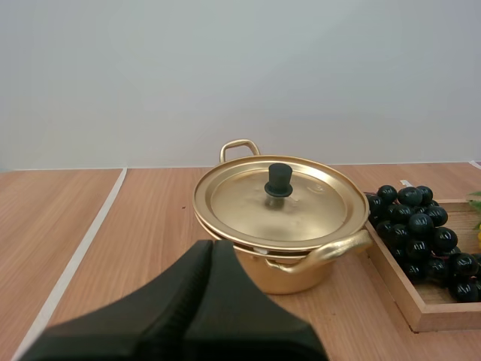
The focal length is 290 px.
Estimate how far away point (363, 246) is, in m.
0.21
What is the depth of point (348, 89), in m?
0.45
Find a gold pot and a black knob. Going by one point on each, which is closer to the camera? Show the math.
Gold pot: at (289, 226), depth ≈ 24.9 cm
Black knob: at (278, 187), depth ≈ 28.0 cm
Compare the depths: 24.9 < 28.0
Closer: gold pot
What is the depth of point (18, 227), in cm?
35.2
